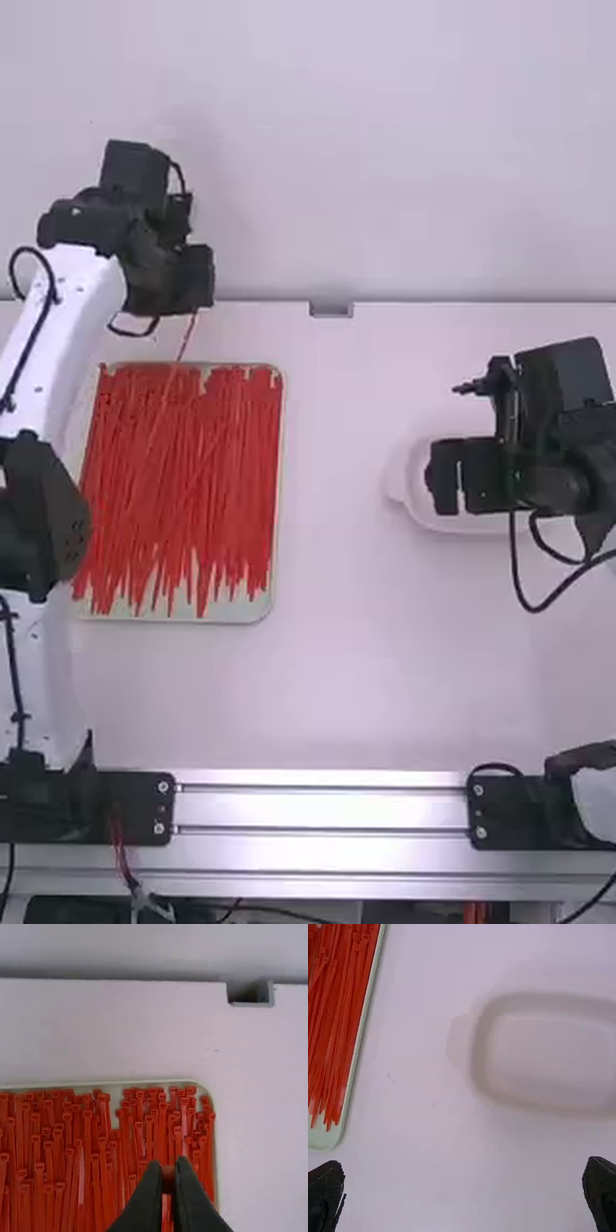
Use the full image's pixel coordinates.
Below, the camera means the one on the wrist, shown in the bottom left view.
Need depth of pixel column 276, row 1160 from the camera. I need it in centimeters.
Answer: 31.0 centimeters.
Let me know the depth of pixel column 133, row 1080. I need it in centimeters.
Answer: 28.2 centimeters.
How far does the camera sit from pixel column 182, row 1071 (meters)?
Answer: 0.301 meters.
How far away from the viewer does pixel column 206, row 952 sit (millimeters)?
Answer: 285 millimeters.
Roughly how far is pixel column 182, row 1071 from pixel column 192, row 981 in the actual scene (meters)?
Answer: 0.125 meters.
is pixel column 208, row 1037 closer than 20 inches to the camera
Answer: Yes.
